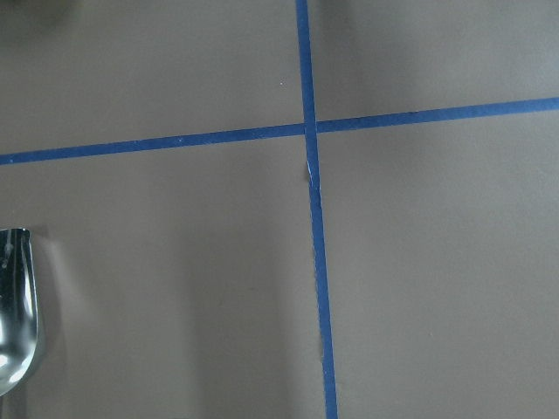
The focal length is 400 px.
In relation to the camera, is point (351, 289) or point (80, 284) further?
point (80, 284)

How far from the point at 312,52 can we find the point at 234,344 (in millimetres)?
268

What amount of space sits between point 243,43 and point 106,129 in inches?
5.88

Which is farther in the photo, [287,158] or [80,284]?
[80,284]

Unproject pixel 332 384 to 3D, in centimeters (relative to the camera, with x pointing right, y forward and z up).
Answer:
(4.5, 35.5, -15.5)

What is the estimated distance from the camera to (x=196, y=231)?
367mm

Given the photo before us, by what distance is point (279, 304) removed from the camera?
36.0 centimetres

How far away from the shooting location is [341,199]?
0.352 metres

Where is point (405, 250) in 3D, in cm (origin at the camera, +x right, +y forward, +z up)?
(10.7, 34.7, -3.7)

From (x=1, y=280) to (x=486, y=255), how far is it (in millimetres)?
438

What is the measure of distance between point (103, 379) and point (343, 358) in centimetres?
22.6

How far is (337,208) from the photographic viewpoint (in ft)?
1.157

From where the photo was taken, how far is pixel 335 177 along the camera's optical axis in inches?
13.88

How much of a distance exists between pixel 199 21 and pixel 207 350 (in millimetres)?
298

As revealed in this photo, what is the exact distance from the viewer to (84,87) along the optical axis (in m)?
0.377

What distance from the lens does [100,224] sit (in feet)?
1.239

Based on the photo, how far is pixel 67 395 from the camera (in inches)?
15.14

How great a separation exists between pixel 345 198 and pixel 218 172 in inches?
4.54

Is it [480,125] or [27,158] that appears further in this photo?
[27,158]

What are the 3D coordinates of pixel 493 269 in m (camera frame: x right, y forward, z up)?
(0.178, 0.339, -0.051)

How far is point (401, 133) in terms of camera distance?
1.134ft
